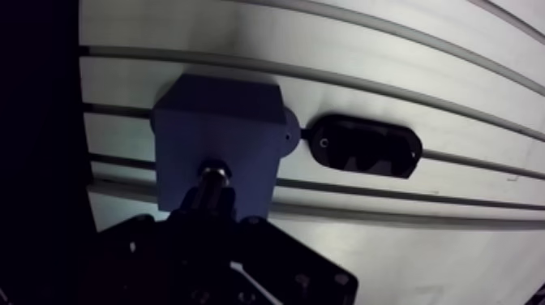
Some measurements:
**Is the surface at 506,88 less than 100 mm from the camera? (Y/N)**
N

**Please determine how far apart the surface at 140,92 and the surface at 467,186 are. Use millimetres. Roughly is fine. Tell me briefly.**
334 mm

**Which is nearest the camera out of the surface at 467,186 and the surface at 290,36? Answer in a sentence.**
The surface at 290,36 is nearer.

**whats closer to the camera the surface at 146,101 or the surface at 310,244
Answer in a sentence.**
It looks like the surface at 146,101 is nearer.

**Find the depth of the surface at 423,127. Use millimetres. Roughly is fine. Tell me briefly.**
Roughly 250 mm.

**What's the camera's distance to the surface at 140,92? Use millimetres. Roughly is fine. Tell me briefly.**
228 mm from the camera.

